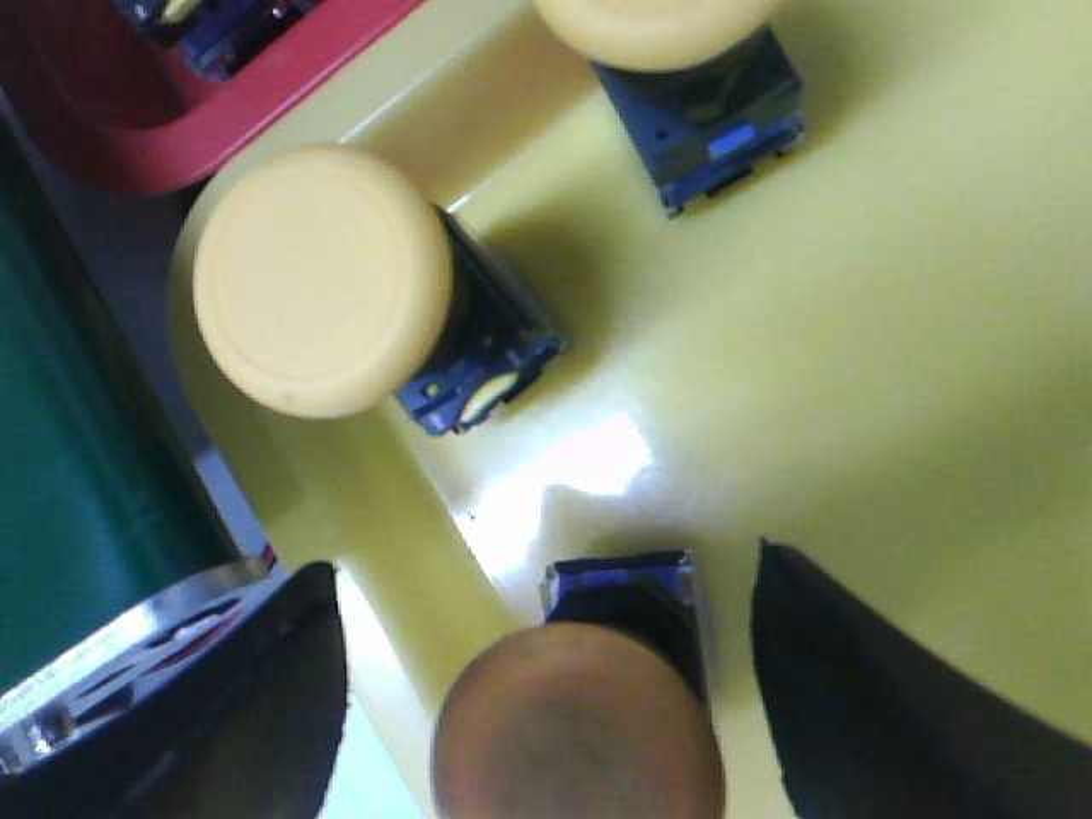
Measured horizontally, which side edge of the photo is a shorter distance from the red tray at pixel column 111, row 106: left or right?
Left

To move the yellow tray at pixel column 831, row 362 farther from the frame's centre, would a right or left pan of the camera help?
Left

